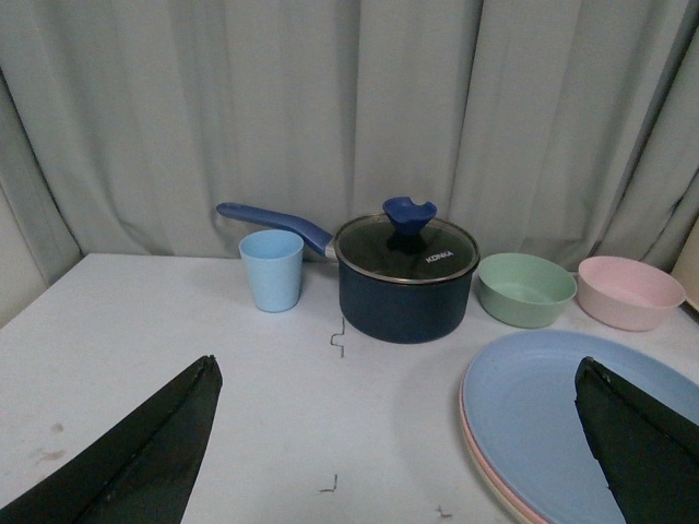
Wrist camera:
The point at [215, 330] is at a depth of 518 mm.
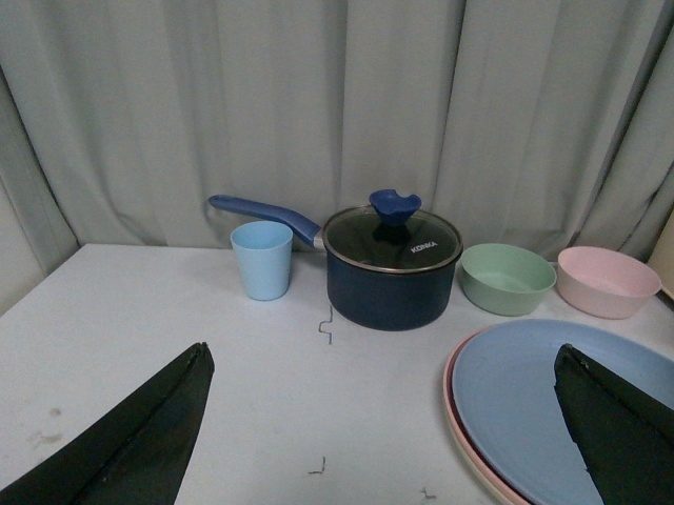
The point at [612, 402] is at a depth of 81 mm.
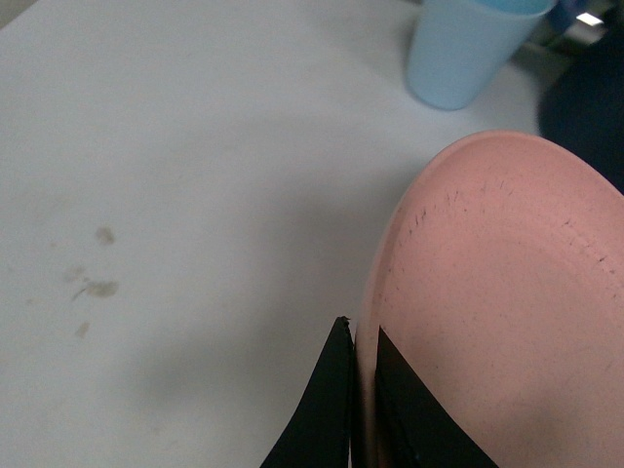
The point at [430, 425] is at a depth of 66 mm.
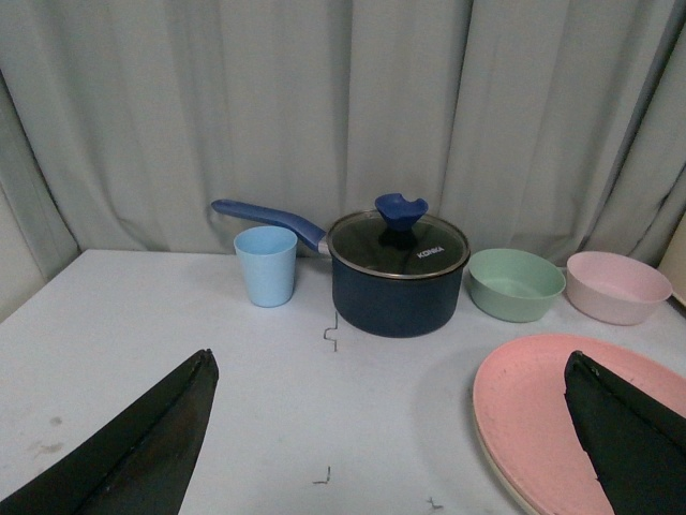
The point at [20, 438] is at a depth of 379 mm.
